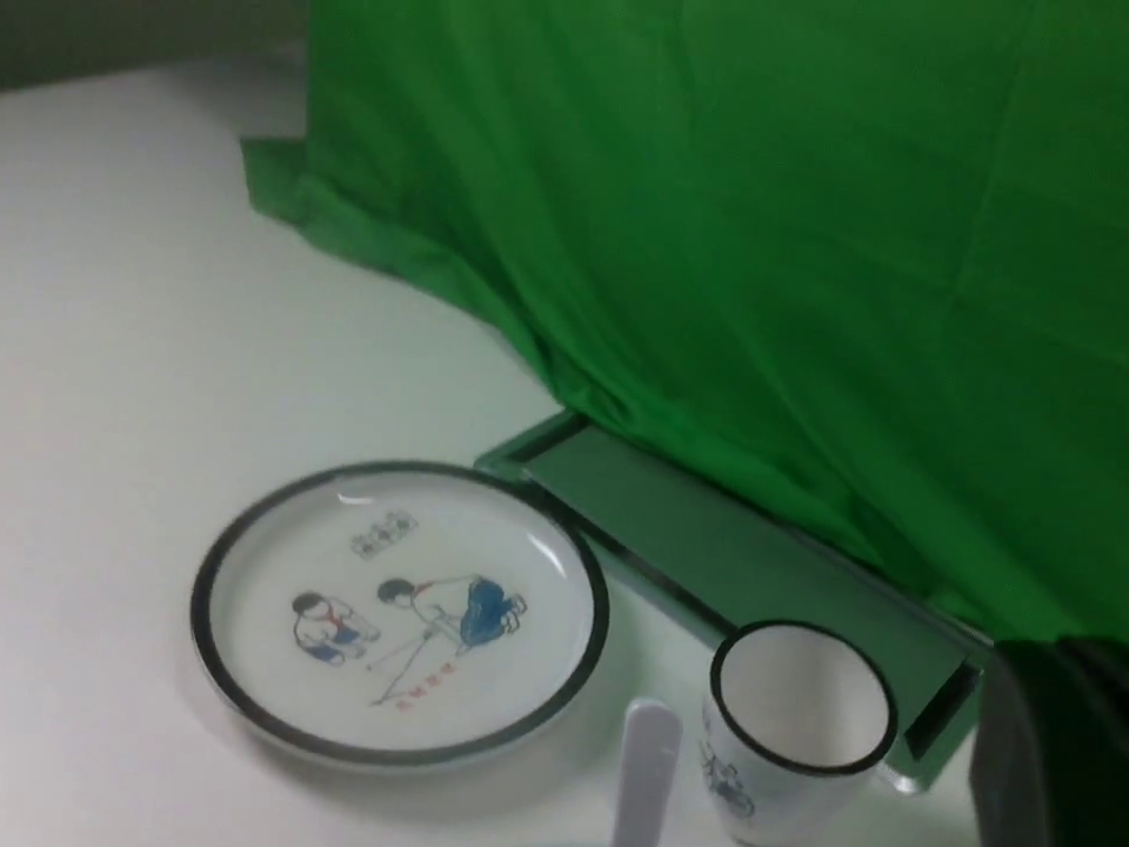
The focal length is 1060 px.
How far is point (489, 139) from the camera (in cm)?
68.7
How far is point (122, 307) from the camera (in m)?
0.663
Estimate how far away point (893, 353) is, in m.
0.565
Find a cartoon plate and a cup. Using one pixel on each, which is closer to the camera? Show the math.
Cartoon plate: pixel (402, 598), depth ≈ 51.9 cm
Cup: pixel (800, 707), depth ≈ 44.9 cm
Comparison: 44.9 < 51.9
Closer to the camera: cup
